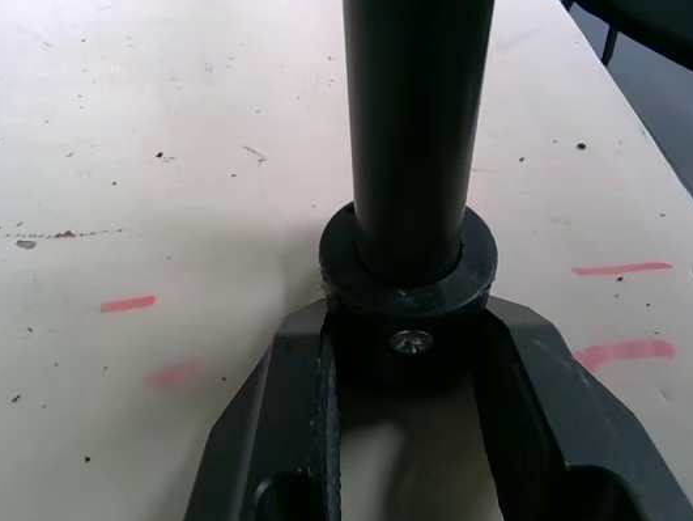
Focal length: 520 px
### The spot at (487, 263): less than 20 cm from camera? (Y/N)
Y.

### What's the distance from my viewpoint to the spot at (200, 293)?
10 cm.

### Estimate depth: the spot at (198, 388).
9 cm.

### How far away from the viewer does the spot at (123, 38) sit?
16 cm.

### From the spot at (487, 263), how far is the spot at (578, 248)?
5 cm.

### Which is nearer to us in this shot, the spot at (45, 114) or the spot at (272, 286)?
The spot at (272, 286).

